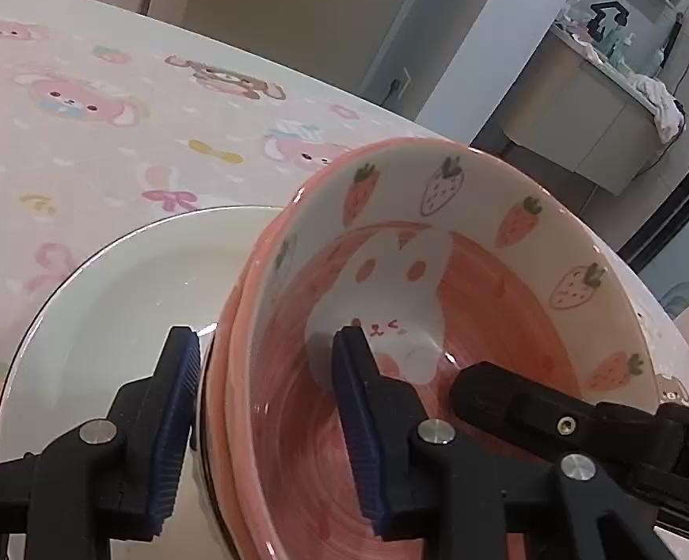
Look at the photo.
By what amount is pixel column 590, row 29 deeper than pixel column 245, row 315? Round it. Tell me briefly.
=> Around 157 cm, I think.
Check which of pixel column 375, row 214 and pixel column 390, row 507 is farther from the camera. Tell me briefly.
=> Pixel column 375, row 214 sits farther back.
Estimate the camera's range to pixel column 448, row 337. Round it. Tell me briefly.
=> Roughly 16 cm.
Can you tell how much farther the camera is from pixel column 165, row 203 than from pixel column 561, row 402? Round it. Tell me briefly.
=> 12 cm, approximately.
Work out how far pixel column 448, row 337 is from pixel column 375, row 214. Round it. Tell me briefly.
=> Around 6 cm, point to point.
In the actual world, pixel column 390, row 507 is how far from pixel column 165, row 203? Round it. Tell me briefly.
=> Straight line: 21 cm.
